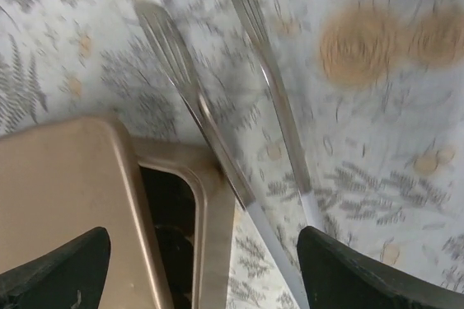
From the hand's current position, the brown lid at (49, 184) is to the left.
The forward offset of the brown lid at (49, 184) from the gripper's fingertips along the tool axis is 3.0 in.
